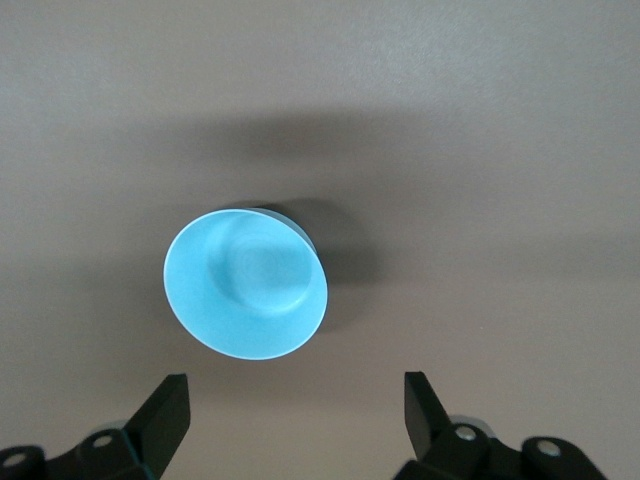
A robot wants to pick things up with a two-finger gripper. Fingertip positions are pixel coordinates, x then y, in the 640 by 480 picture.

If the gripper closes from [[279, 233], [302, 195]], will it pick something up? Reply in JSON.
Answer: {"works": true}

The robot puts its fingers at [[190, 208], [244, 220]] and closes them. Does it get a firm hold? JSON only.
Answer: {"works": false, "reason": "slips"}

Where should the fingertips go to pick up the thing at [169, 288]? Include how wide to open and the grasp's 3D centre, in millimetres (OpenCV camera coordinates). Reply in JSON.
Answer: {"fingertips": [[254, 301], [265, 361]], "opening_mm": 57, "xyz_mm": [-51, 75, 317]}

